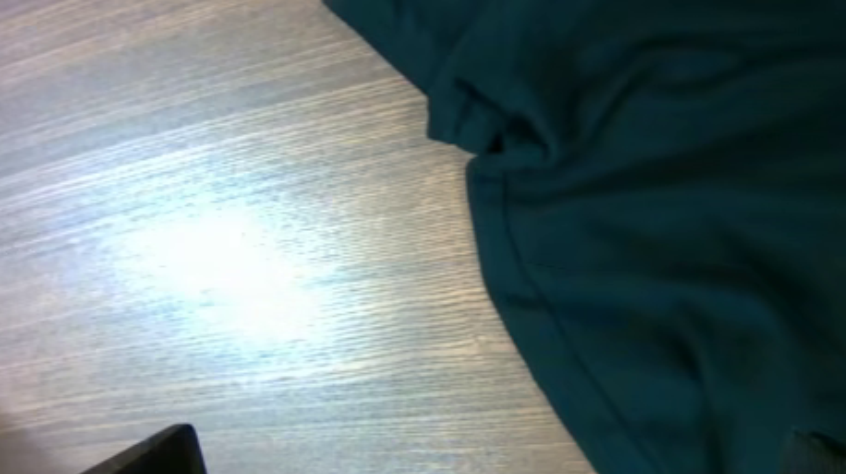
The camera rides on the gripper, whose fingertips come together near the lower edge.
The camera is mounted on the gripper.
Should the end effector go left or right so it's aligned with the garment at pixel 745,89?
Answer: right
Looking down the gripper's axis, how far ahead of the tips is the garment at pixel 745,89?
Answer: about 7.8 inches
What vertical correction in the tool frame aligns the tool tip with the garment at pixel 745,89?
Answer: up 0.8 inches
